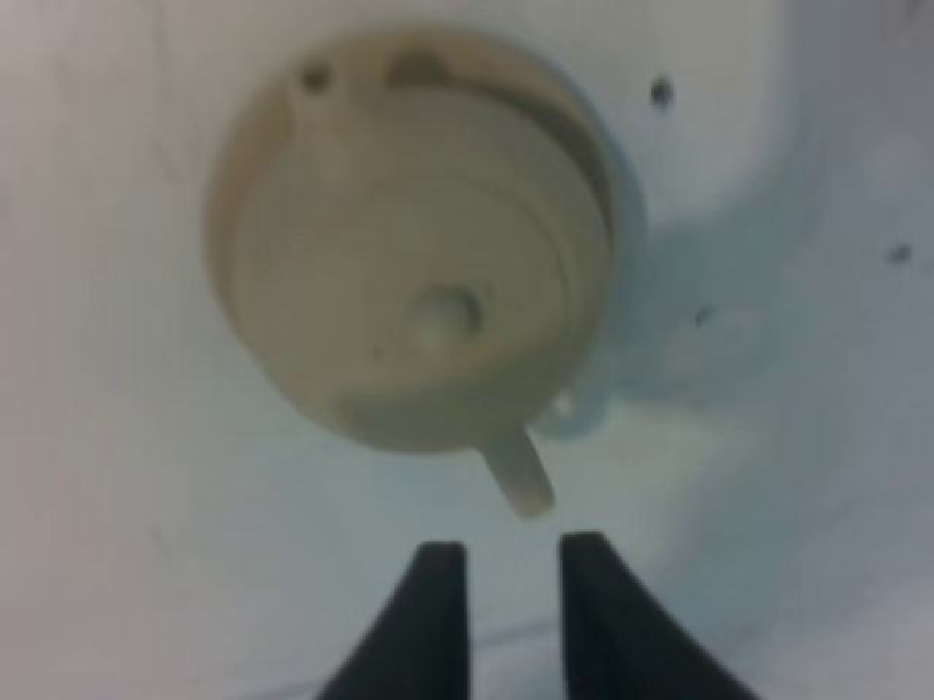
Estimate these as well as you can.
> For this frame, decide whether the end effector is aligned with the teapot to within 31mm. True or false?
True.
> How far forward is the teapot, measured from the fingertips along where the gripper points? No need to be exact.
76mm ahead.
